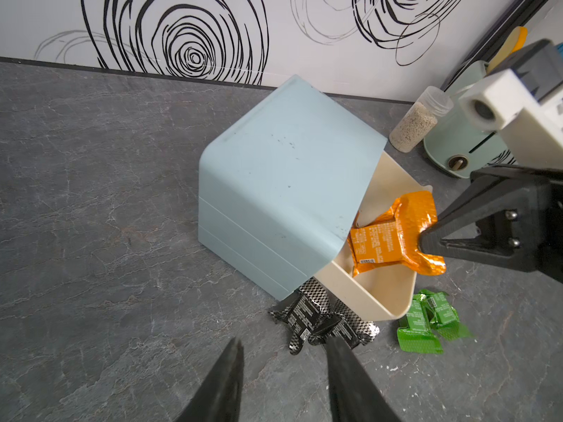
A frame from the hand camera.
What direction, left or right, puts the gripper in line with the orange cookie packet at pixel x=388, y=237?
right
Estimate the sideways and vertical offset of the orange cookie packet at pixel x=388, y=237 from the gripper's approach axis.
3.6 in to the right, then 1.0 in down
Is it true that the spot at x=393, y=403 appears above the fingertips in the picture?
no
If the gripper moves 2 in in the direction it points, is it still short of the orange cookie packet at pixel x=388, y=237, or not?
yes
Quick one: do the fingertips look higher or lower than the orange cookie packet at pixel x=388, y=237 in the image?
lower
